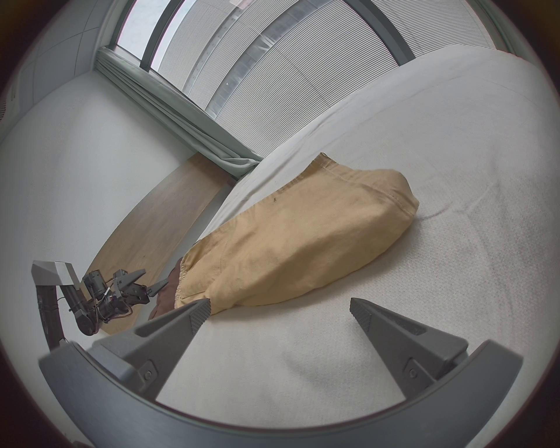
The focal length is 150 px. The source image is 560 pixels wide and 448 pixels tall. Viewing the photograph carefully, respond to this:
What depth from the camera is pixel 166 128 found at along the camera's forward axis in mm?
1005

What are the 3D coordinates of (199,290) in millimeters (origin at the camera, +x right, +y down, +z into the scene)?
(-150, 124, 252)

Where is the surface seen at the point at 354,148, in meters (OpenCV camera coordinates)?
(0.134, -0.136, 0.234)

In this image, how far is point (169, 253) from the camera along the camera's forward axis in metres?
0.808

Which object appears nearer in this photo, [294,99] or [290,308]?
[290,308]

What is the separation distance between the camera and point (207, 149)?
1.085 metres

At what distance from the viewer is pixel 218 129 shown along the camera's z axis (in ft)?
3.284

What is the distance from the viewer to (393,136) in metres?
0.170

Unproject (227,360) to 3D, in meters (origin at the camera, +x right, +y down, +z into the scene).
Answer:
(-0.061, 0.163, 0.139)

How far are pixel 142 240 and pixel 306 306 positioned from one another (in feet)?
3.425

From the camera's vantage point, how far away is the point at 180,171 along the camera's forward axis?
3.373ft

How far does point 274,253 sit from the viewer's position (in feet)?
0.478

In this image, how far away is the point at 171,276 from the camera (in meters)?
0.465

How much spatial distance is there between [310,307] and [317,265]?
0.039 m

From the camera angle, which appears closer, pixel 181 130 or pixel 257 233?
pixel 257 233

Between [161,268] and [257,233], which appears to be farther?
[161,268]

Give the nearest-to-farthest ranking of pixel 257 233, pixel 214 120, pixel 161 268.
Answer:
pixel 257 233
pixel 161 268
pixel 214 120

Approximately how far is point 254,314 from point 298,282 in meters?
0.081

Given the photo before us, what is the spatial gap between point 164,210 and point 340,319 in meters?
1.142

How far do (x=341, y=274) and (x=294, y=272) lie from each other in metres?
0.041

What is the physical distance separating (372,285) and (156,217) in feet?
3.725

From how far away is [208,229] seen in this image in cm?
80.3

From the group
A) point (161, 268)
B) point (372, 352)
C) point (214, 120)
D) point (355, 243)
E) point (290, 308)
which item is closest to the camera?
point (372, 352)
